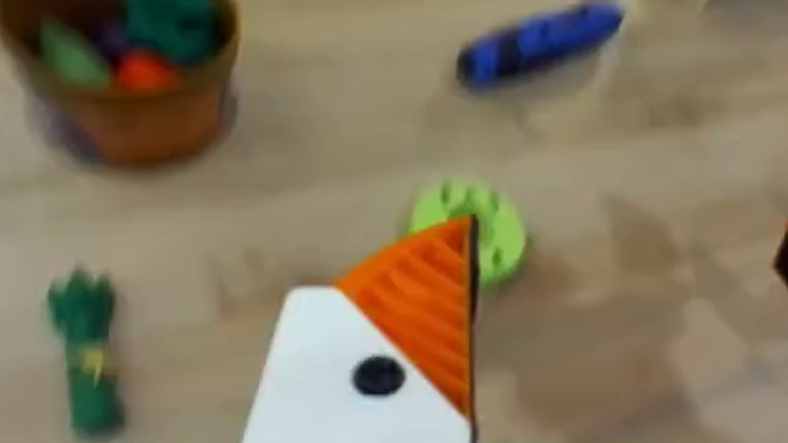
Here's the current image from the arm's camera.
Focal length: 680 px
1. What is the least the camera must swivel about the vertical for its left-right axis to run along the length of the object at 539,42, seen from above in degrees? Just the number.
33
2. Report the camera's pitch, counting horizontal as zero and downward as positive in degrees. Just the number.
54
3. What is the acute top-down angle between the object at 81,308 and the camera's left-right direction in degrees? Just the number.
66
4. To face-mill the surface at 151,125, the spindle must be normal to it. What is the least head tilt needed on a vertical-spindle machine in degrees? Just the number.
81
